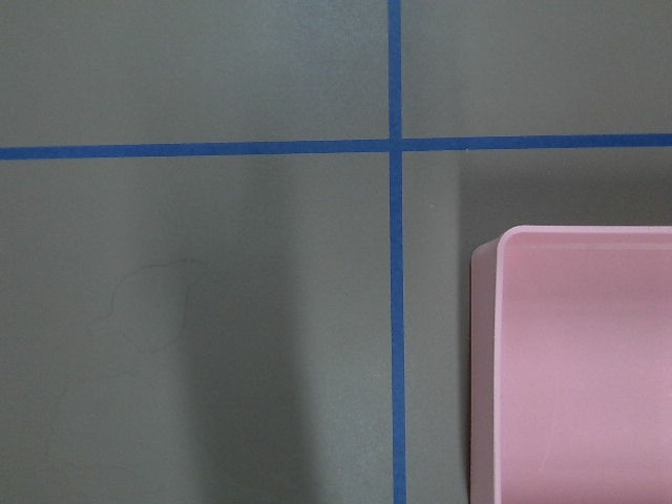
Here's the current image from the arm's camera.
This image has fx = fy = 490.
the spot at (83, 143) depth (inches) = 15.4
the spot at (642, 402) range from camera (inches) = 14.6
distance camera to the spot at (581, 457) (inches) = 14.6
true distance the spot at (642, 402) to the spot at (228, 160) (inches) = 14.6
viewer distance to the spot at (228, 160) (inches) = 15.3
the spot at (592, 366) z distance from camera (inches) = 14.6
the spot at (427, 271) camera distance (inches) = 15.0
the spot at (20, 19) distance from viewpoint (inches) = 15.5
